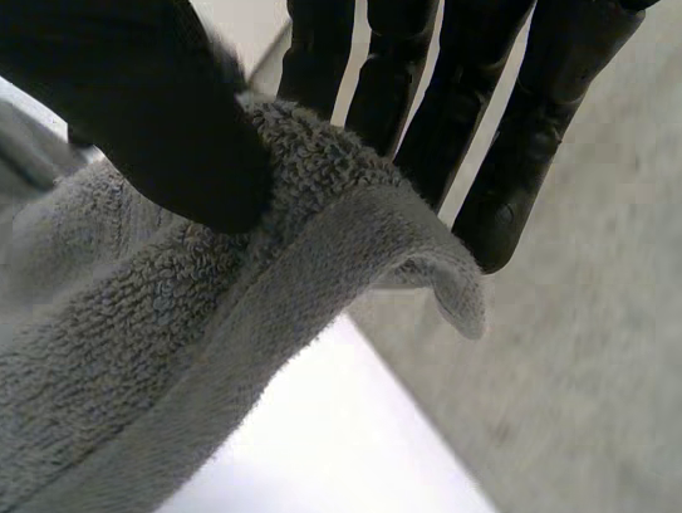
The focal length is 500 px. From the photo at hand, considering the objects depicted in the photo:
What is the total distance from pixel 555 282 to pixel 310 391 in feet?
1.12

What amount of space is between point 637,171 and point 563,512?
0.42m

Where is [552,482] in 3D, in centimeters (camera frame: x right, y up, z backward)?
(26.0, -27.8, -60.9)

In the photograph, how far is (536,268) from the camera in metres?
0.65

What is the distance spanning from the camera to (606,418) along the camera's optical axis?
0.59 m

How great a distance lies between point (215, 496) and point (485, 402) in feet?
1.38

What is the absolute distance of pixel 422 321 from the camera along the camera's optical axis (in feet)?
2.39

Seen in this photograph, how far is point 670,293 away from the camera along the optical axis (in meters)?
0.57

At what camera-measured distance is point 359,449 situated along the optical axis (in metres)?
0.53

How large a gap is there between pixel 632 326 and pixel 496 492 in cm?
27.0

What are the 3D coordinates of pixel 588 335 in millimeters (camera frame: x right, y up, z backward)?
(304, -96, -611)

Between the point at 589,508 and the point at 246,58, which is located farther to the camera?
the point at 246,58

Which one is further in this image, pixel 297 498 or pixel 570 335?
pixel 570 335

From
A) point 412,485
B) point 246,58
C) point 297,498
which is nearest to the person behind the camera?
point 297,498

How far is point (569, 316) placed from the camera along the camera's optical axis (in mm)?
625

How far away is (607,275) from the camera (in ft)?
2.00

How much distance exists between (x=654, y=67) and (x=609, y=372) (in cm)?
37.7

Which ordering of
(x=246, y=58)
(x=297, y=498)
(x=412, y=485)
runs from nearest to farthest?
(x=297, y=498)
(x=412, y=485)
(x=246, y=58)

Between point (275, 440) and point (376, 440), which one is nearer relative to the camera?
point (275, 440)

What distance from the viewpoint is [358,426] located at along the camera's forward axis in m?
0.56

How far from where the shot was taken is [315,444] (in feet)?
1.59

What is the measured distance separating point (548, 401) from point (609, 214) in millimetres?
246

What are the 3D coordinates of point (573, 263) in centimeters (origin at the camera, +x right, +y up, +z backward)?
(29.4, -0.9, -63.1)
